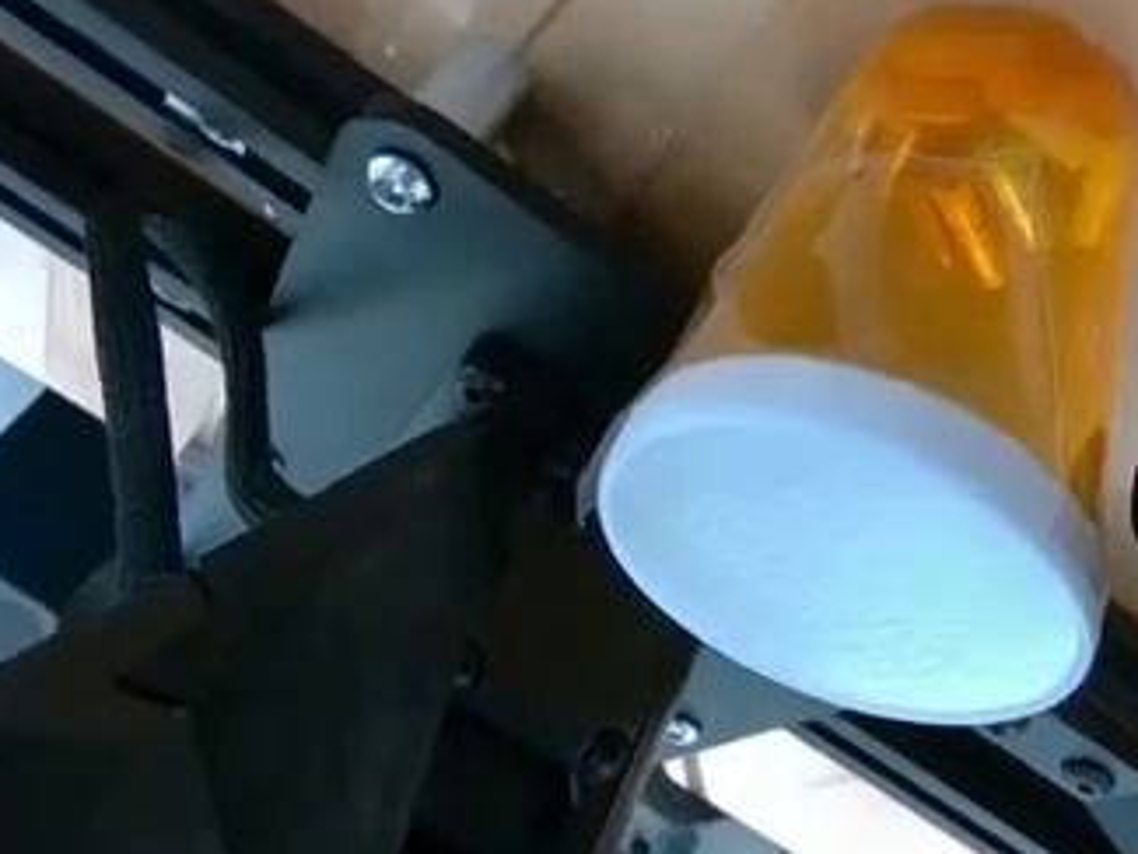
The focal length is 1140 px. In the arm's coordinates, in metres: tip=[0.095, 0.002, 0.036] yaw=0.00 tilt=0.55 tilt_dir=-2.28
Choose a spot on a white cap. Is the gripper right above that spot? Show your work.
White cap: pixel (919, 404)
Going straight down, the gripper lands at: (938, 168)
Error right in the picture: about 0.010 m
Error up in the picture: about 0.024 m (measured in the arm's xy plane; from this camera angle, the point appears below the landing spot)
Picture right, in the arm's axes = (cos(yaw), sin(yaw)) = (cos(0.00), sin(0.00)) = (1.000, 0.000)
Picture up, in the arm's axes = (-sin(yaw), cos(yaw)) = (0.000, 1.000)
Move = error right * picture right + error up * picture up = 0.010 * (1.000, 0.000) + 0.024 * (0.000, 1.000) = (0.010, 0.024) m
Goal = tip + move = (0.095, 0.002) + (0.010, 0.024) = (0.105, 0.026) m
Length of the move = sqrt(0.010^2 + 0.024^2) = 0.026 m
Lined up (within 0.02 m)? 0.026 >= 0.02, so no
